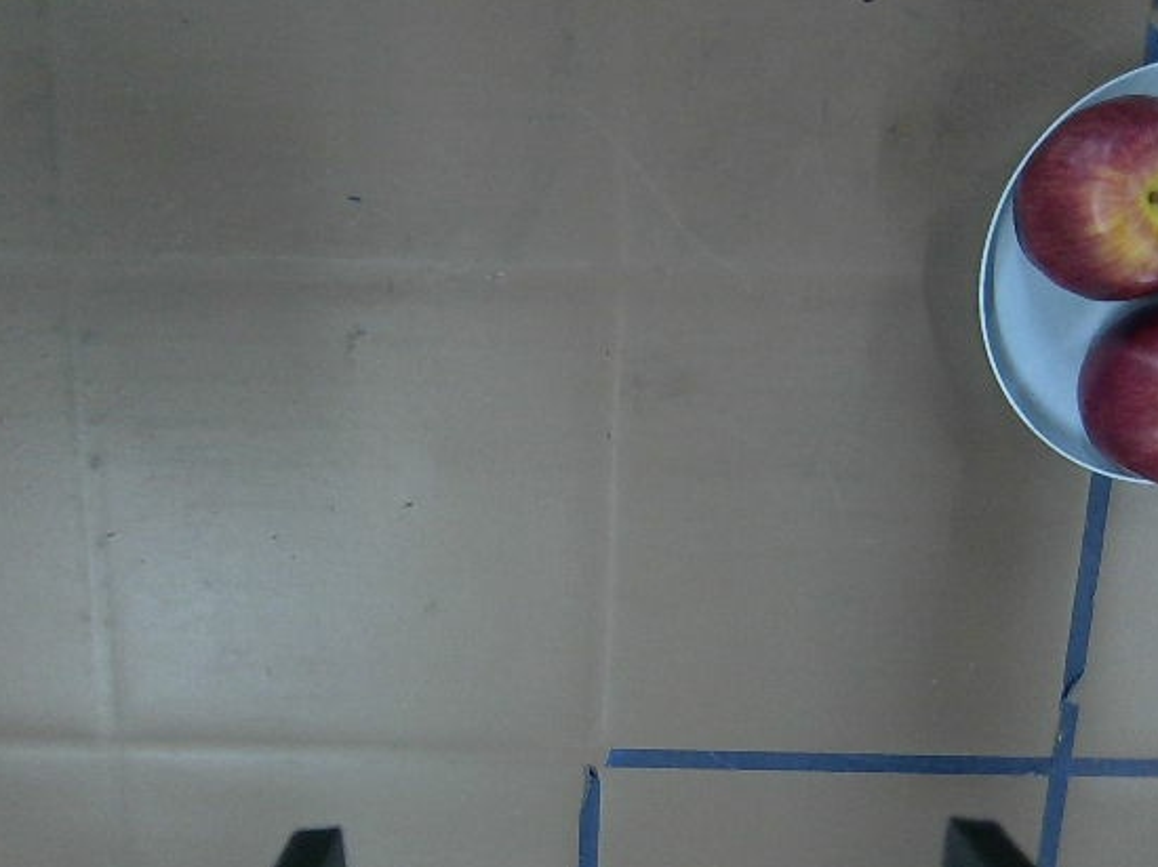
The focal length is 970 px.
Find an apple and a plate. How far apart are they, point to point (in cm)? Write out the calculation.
Apple: pixel (1125, 194), depth ≈ 36.7 cm
Plate: pixel (1041, 327), depth ≈ 43.8 cm
Offset in the image plane ≈ 3.9 cm
Depth offset = 43.8 − 36.7 = 7.1 cm
Straight-line distance = √(offset in the image plane² + depth offset²) = √(3.9² + 7.1²) = 8.1 cm
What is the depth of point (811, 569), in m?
0.47
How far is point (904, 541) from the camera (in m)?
0.47
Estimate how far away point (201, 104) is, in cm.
42.8
